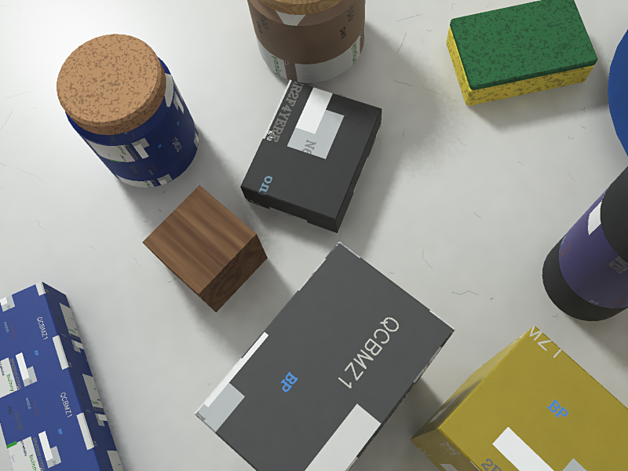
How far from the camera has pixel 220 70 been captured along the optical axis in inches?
20.56

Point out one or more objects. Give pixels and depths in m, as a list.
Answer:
- sponge [520,50]: 0.476 m
- jar [128,110]: 0.404 m
- box [326,370]: 0.274 m
- block [207,247]: 0.418 m

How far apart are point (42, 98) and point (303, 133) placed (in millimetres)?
221

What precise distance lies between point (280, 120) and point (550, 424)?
0.937ft

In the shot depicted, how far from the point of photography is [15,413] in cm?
40.5

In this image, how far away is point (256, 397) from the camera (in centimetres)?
27.2

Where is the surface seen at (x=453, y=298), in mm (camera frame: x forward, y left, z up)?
(450, -96, -43)

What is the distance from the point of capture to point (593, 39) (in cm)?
50.9

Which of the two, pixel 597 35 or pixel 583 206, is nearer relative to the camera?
pixel 583 206

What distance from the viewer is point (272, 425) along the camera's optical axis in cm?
26.8

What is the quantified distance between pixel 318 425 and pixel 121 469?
8.47 inches

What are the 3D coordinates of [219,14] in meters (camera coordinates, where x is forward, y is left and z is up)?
(0.540, 0.078, 0.182)

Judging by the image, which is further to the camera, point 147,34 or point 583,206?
point 147,34

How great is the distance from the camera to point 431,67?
0.510 m

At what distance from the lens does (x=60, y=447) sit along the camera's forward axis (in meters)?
0.397

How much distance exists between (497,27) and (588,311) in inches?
8.54

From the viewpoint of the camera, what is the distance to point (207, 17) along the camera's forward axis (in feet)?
1.770
